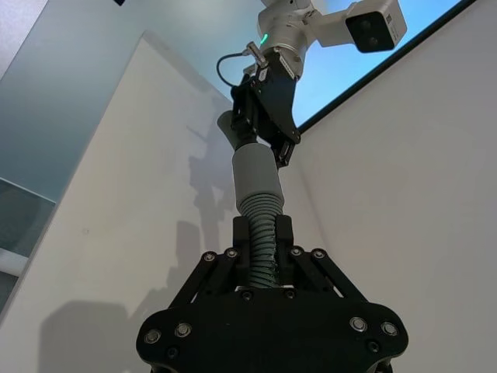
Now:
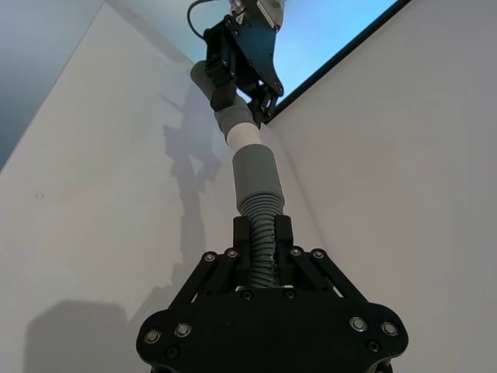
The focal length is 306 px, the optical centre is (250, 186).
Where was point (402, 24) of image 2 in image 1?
[421, 59]
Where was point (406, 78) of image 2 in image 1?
[423, 111]
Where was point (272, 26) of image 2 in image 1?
[293, 77]
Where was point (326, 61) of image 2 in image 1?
[346, 89]
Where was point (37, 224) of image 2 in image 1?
[83, 255]
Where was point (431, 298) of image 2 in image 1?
[439, 333]
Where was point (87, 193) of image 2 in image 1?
[122, 226]
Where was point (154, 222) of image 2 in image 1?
[178, 251]
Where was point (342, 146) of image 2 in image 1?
[358, 174]
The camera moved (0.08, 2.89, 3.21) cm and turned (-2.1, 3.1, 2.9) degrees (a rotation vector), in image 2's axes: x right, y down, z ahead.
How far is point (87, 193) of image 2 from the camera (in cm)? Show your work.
Same point in image 1: (122, 226)
Lens distortion: small
Corrected for the turn = (122, 226) rotated by (2.1, -3.1, -2.9) degrees = (105, 222)
Parallax in y = 222 - 193 = 29 px
Pixels from centre = 222 - 186 = 36 px
Depth = (focal length * move down - pixels from centre * move ahead) / parallax = (306 * 2.89 - 36 * 3.21) / 29 = (884.34 - 115.56) / 29 = 768.78 / 29 = 26.5 cm
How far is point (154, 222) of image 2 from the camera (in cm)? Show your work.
Same point in image 1: (178, 251)
Lens distortion: small
Corrected for the turn = (178, 251) rotated by (2.1, -3.1, -2.9) degrees = (164, 244)
Parallax in y = 244 - 222 = 22 px
Pixels from centre = 244 - 186 = 58 px
Depth = (focal length * move down - pixels from centre * move ahead) / parallax = (306 * 2.89 - 58 * 3.21) / 22 = (884.34 - 186.18) / 22 = 698.16 / 22 = 31.7 cm
